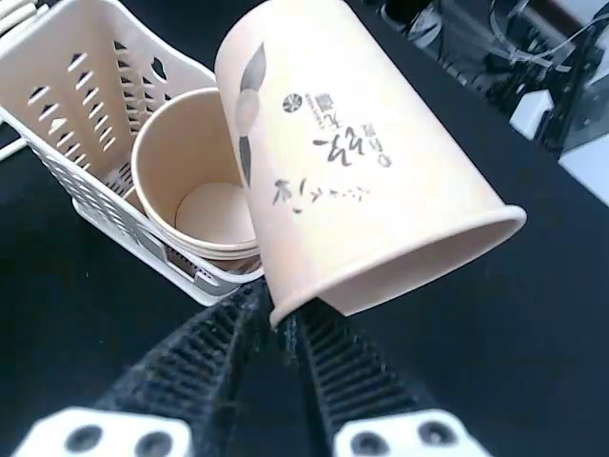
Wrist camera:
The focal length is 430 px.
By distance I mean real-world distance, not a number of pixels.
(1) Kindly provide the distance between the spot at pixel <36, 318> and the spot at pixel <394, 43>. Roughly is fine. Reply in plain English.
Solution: About 40 centimetres.
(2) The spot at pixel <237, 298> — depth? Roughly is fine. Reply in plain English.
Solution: The camera is 12 centimetres from the spot at pixel <237, 298>.
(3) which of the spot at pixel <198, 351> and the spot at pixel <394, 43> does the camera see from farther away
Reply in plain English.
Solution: Probably the spot at pixel <394, 43>.
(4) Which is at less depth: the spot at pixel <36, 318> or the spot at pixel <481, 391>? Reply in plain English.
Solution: I'd say the spot at pixel <36, 318>.
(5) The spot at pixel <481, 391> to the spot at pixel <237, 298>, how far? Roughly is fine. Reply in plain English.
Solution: Around 34 centimetres, point to point.
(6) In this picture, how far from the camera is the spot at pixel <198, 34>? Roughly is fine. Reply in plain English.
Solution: Roughly 38 centimetres.
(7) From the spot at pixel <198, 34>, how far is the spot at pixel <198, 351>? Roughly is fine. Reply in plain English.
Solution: Just about 35 centimetres.
